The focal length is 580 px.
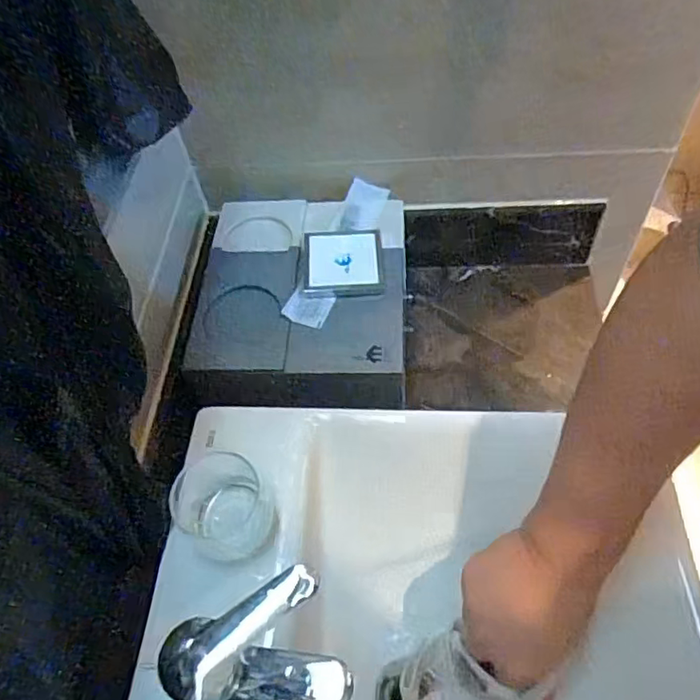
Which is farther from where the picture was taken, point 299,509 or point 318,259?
point 318,259

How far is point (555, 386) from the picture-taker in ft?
2.357

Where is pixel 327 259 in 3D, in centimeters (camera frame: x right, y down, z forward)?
(-2.6, -10.1, 65.0)

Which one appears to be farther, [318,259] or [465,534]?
[318,259]

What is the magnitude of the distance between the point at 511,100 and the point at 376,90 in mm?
165

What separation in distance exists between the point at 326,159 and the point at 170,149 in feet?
0.599

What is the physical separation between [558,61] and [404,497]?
51.4 centimetres

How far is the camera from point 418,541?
1.806 ft

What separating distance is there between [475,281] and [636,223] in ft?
0.734

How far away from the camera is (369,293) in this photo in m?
0.633

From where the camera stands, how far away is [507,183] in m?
0.740

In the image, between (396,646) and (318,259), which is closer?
(396,646)

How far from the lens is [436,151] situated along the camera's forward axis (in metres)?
0.702

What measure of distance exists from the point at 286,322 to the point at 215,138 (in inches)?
9.29

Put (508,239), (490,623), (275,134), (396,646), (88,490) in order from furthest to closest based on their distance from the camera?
(508,239)
(275,134)
(88,490)
(396,646)
(490,623)

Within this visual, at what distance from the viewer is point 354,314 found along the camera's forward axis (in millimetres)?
621

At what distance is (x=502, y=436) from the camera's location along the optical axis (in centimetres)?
54.8

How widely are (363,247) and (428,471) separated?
0.264 metres

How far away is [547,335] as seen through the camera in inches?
30.06

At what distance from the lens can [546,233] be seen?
2.601 feet

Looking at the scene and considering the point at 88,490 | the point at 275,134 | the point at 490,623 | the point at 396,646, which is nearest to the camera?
the point at 490,623

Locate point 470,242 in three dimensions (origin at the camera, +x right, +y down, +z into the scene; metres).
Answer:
(0.167, -0.149, 0.802)

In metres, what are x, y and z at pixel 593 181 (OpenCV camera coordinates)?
(0.310, -0.214, 0.734)
